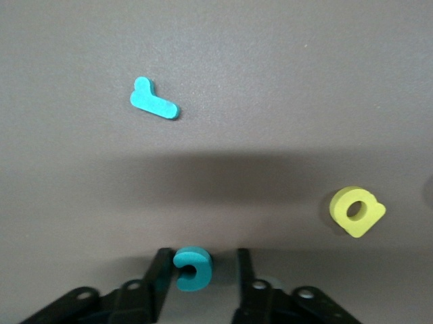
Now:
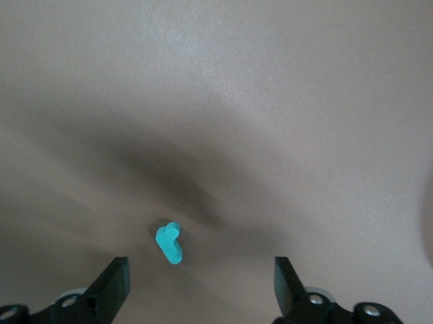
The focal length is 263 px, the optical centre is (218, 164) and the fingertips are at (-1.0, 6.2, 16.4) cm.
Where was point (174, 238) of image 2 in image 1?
[148, 88]
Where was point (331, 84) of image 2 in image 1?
out of view
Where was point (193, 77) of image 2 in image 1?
out of view
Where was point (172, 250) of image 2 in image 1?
[158, 102]
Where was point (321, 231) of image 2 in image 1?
out of view
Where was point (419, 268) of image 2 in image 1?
out of view
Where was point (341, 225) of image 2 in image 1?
out of view
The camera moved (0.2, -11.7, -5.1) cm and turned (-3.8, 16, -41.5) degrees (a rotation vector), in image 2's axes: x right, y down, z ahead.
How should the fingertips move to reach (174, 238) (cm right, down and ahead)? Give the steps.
In image 1: (148, 88)
Lens distortion: small
With the camera's turn undone = (148, 88) rotated by (3.8, -16, 41.5) degrees = (151, 5)
Parallax in y = 5 - 238 = -233 px
Pixels from centre = 5 - 164 = -159 px
Depth = (focal length * move down - pixels from centre * move ahead) / parallax = (263 * (-11.7) - (-159) * (-5.1)) / (-233) = (-3077.1 - 810.9) / (-233) = -3888 / (-233) = 16.7 cm
Right of the camera = (x - centre x) * depth / focal length = (174 - 218) * 16.7 / 263 = -2.8 cm
Down from the camera = (y - centre y) * depth / focal length = (238 - 164) * 16.7 / 263 = 4.7 cm
From the fingertips = (right, down, depth) - fingertips = (-2.8, 4.7, 16.7) - (-1.0, 6.2, 16.4) = (-1.8, -1.5, 0.3) cm
Would closing now pinch that exact spot? maybe
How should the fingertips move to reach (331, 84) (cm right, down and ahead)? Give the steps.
In image 1: out of view, so can't triangulate
Depth by eye ≈ 16.4 cm
Right of the camera = (x - centre x) * depth / focal length = (331 - 218) * 16.4 / 263 = 7.0 cm
Down from the camera = (y - centre y) * depth / focal length = (84 - 164) * 16.4 / 263 = -5.0 cm
From the fingertips = (right, down, depth) - fingertips = (7.0, -5.0, 16.4) - (-1.0, 6.2, 16.4) = (8.0, -11.2, 0.0) cm
Would closing now pinch that exact spot? no
